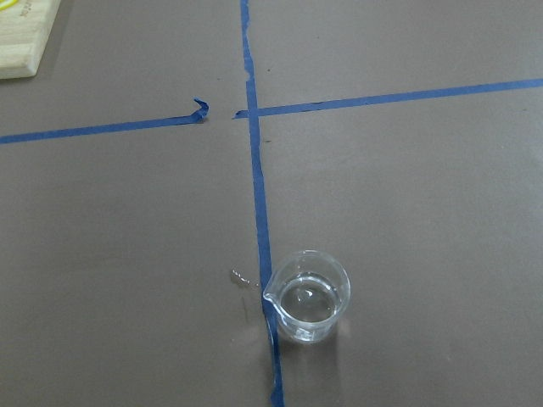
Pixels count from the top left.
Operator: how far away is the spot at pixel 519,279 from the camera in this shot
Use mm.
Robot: about 301 millimetres
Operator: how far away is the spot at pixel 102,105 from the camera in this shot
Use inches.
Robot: about 16.2 inches
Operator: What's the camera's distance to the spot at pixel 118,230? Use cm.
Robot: about 33.9 centimetres
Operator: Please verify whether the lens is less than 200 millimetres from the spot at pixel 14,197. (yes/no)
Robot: no
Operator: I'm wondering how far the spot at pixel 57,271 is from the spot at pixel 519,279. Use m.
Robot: about 0.368 metres
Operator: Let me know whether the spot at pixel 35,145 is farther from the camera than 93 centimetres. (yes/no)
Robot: no
